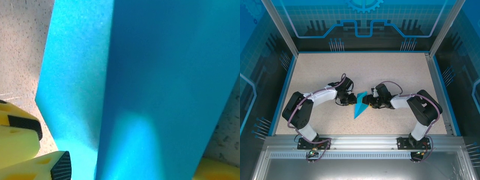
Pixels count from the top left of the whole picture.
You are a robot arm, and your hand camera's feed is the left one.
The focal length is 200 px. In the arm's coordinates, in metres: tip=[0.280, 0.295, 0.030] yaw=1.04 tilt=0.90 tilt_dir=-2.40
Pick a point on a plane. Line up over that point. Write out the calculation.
Plane: at (171, 63)
Going straight down, the gripper lands at: (124, 158)
Offset right in the picture ~ 0.018 m
Offset up in the picture ~ 0.045 m
Picture right, in the arm's axes = (cos(yaw), sin(yaw)) = (cos(1.04), sin(1.04)) = (0.506, 0.862)
Picture up, in the arm's axes = (-sin(yaw), cos(yaw)) = (-0.862, 0.506)
Move = offset right * picture right + offset up * picture up = 0.018 * (0.506, 0.862) + 0.045 * (-0.862, 0.506) = (-0.030, 0.038) m
Goal = tip + move = (0.280, 0.295) + (-0.030, 0.038) = (0.250, 0.333) m
Distance to move = sqrt((-0.030)**2 + 0.038**2) = 0.048 m
Lined up before the move (within 0.02 m)? 0.048 >= 0.02, so no
